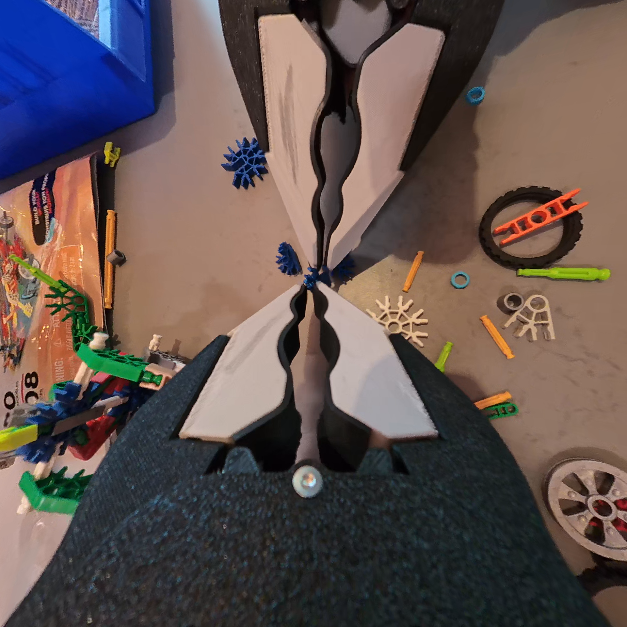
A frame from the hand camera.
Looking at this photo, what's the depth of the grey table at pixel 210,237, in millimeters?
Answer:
Maybe 204mm.
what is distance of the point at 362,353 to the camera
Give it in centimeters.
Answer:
About 8.8cm.
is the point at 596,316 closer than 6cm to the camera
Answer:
no
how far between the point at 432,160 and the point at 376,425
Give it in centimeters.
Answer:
That's roughly 16.9cm.
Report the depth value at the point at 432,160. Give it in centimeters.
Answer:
It's 16.4cm away.
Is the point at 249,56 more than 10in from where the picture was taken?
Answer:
no
